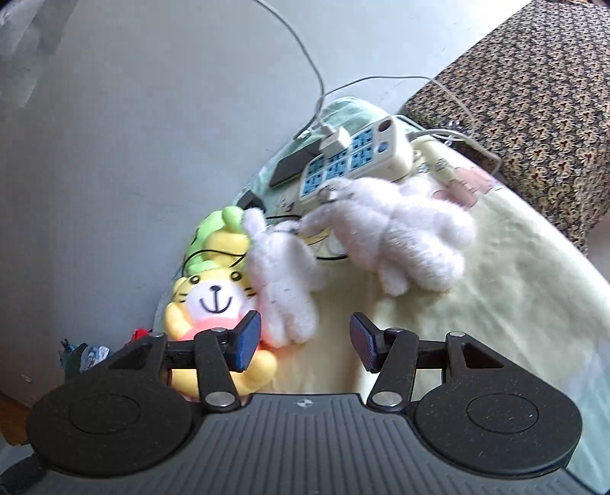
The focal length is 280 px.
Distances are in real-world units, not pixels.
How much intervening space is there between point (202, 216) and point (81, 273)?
0.476m

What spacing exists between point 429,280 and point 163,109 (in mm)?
605

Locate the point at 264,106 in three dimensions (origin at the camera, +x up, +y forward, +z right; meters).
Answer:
(0.306, 0.560, -0.092)

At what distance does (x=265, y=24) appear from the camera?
1.478 ft

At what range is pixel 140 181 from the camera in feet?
1.932

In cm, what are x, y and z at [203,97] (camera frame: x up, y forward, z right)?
(31.9, 51.8, -22.1)

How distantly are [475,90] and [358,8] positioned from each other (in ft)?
1.013

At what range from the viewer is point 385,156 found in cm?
28.9

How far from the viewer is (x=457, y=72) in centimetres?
51.3

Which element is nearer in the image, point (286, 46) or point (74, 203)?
point (286, 46)

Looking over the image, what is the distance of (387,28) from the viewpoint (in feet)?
1.604

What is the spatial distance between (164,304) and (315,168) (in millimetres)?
584

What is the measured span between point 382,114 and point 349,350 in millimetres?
369

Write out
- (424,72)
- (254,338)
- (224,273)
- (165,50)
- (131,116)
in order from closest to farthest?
1. (254,338)
2. (224,273)
3. (165,50)
4. (131,116)
5. (424,72)

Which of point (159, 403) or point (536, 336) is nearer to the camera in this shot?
point (159, 403)

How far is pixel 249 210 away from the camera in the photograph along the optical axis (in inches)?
13.47

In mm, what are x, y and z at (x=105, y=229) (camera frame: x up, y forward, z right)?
(48, 634, -547)

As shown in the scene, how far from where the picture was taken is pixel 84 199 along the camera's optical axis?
0.569 meters

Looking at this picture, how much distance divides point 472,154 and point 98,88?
0.775m

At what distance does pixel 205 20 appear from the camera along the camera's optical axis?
1.358ft

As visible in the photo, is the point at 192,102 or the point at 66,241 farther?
the point at 66,241

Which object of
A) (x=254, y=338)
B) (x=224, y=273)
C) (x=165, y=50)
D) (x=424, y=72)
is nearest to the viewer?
(x=254, y=338)

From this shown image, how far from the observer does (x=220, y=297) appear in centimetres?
31.2
